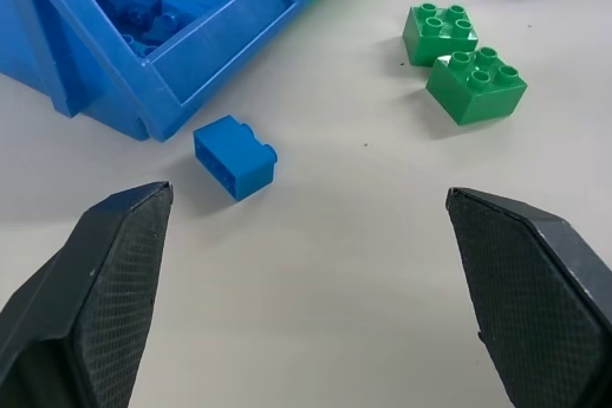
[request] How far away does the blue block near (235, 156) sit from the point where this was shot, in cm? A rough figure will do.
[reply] Close to 18 centimeters.
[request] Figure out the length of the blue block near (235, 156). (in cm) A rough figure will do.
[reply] 4 centimeters or so.
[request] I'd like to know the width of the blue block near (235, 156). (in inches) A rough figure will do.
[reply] 1 inch or so.
